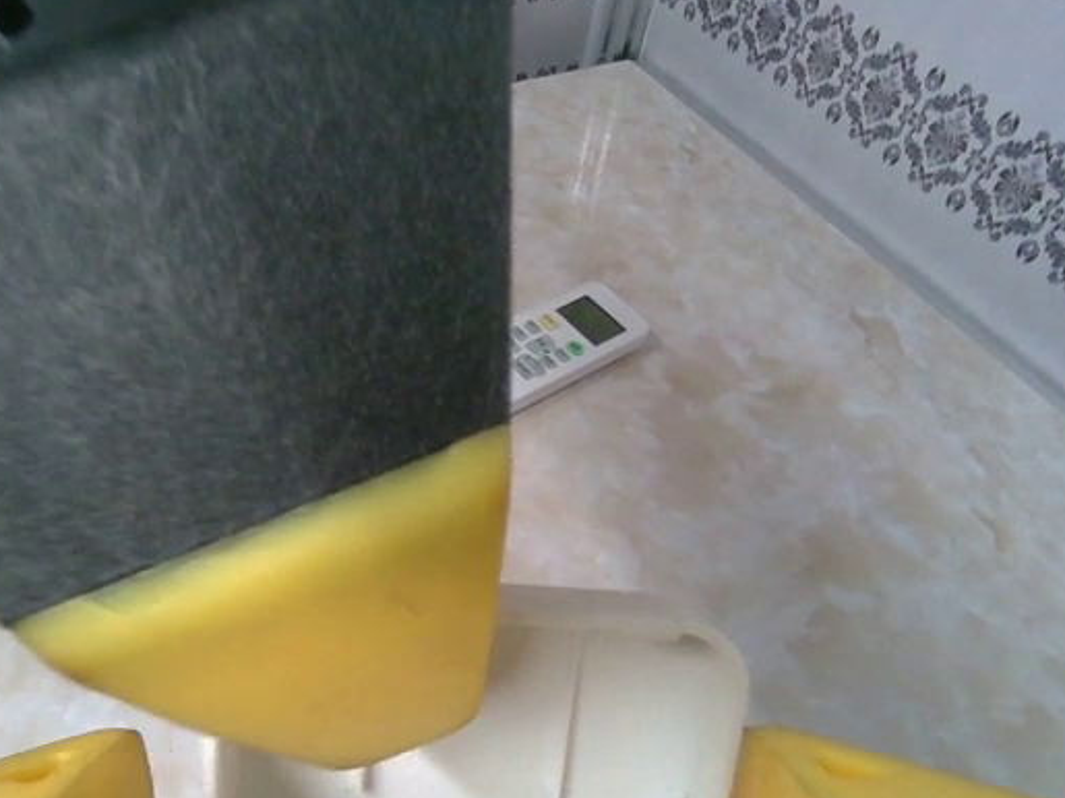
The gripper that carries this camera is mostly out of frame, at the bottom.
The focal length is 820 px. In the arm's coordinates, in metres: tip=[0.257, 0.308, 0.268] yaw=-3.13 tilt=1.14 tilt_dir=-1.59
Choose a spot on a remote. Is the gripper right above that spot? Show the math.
Remote: pixel (565, 340)
Going straight down, the gripper lands at: (440, 770)
Error right in the picture ≈ 0.092 m
Error up in the picture ≈ 0.334 m
Picture right, in the arm's axes = (cos(yaw), sin(yaw)) = (cos(-3.13), sin(-3.13)) = (-1.000, -0.012)
Picture up, in the arm's axes = (-sin(yaw), cos(yaw)) = (0.012, -1.000)
Move = error right × picture right + error up × picture up = 0.092 × (-1.000, -0.012) + 0.334 × (0.012, -1.000) = (-0.088, -0.335) m
Goal = tip + move = (0.257, 0.308) + (-0.088, -0.335) = (0.169, -0.027) m
Length of the move = √((-0.088)² + (-0.335)²) = 0.346 m
Lined up (within 0.02 m)? 0.346 ≥ 0.02, so no
